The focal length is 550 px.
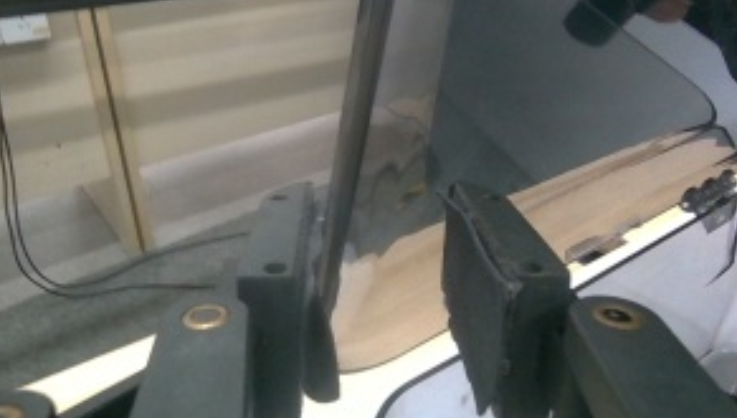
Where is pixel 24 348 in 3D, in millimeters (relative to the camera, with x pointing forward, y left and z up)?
(1126, 737, -299)

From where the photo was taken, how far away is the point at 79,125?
1155mm

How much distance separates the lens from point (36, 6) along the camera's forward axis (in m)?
0.708

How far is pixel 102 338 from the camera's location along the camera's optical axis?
1.157 metres

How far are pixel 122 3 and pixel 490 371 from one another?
85.3cm

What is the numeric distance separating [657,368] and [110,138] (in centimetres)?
132.3

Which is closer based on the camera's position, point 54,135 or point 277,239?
point 277,239

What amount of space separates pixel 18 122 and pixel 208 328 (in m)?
1.228

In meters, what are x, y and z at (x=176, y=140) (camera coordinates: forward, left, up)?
(1.342, 0.483, 0.171)

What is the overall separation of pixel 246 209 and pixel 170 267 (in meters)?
0.330

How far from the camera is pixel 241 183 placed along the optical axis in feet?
5.712

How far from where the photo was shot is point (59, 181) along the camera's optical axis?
117.6 centimetres

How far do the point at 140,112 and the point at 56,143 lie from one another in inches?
7.72

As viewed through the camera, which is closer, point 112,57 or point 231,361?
point 231,361

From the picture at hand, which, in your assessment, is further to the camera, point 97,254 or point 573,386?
point 97,254

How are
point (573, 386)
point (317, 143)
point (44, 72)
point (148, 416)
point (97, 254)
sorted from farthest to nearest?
point (317, 143) → point (97, 254) → point (44, 72) → point (573, 386) → point (148, 416)

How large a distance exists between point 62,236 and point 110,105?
48.0cm

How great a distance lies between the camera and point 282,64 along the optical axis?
1.421 metres

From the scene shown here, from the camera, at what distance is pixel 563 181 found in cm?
17.5

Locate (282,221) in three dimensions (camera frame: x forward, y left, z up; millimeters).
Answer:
(93, 15, -2)

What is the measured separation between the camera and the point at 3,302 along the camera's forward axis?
1234 millimetres

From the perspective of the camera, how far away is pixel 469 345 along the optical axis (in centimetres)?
9.4

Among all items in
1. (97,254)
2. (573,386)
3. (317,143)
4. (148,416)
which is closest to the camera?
(148,416)
